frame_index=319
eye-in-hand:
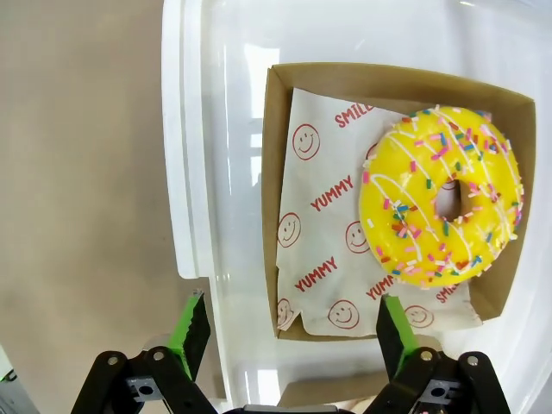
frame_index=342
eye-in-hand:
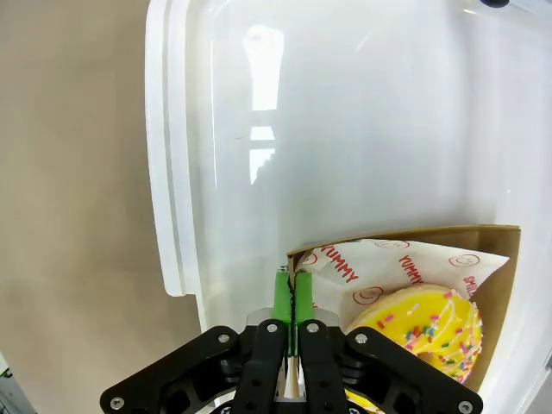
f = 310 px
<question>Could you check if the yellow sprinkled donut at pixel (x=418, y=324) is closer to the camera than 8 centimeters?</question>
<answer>no</answer>
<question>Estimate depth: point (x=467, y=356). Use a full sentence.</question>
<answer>Point (x=467, y=356) appears at a camera distance of 13.4 centimeters.</answer>
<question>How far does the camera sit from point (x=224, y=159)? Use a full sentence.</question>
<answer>Along the camera's viewing axis, point (x=224, y=159) is 15.4 centimeters out.</answer>
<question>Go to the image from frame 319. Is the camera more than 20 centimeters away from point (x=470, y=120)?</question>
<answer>no</answer>
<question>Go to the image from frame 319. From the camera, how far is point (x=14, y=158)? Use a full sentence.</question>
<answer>Point (x=14, y=158) lies at roughly 16.9 centimeters from the camera.</answer>
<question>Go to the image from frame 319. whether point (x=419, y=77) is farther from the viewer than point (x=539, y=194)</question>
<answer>no</answer>
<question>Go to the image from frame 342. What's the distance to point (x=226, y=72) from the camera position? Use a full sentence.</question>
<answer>Point (x=226, y=72) lies at roughly 14.1 centimeters from the camera.</answer>
